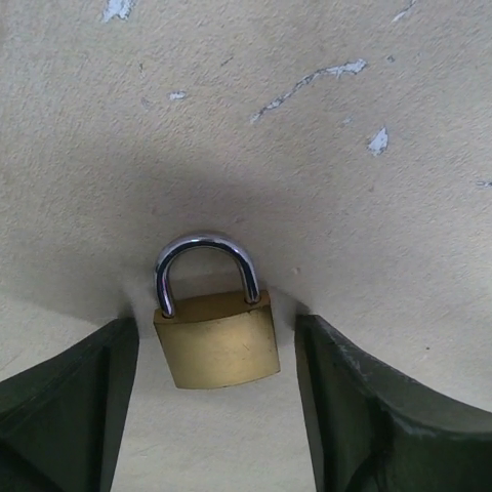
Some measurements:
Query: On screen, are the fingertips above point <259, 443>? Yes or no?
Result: Yes.
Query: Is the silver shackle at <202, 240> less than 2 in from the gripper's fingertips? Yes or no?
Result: Yes.
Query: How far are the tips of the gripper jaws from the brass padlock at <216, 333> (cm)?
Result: 1.4 cm.
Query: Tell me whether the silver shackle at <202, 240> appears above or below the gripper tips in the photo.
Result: Above.
